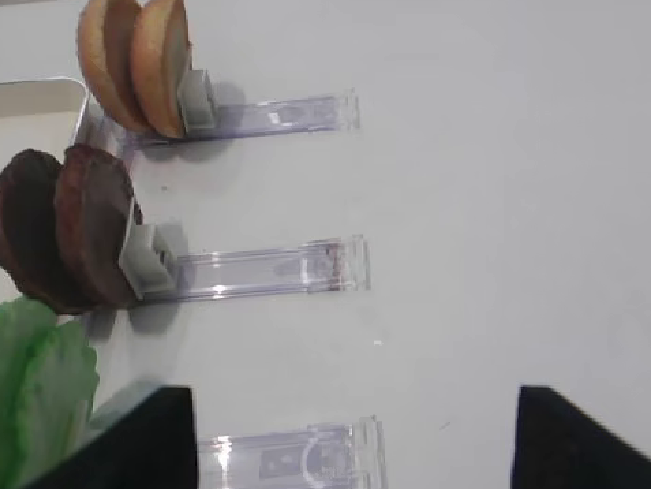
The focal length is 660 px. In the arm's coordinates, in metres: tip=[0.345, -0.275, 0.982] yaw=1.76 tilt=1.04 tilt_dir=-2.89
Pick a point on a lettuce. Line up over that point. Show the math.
Lettuce: at (18, 395)
Going straight down, the gripper lands: below the image
Offset right in the image: about -0.137 m
Offset up in the image: about 0.069 m
Image right, in the arm's axes = (cos(yaw), sin(yaw)) = (cos(1.76), sin(1.76)) = (-0.188, 0.982)
Image up, in the arm's axes = (-sin(yaw), cos(yaw)) = (-0.982, -0.188)
Move = offset right * image right + offset up * image up = -0.137 * (-0.188, 0.982) + 0.069 * (-0.982, -0.188) = (-0.042, -0.148) m
Goal = tip + move = (0.345, -0.275) + (-0.042, -0.148) = (0.303, -0.423) m
Distance to move = sqrt((-0.042)^2 + (-0.148)^2) = 0.154 m
Lined up before the move (within 0.02 m)? 0.154 >= 0.02, so no
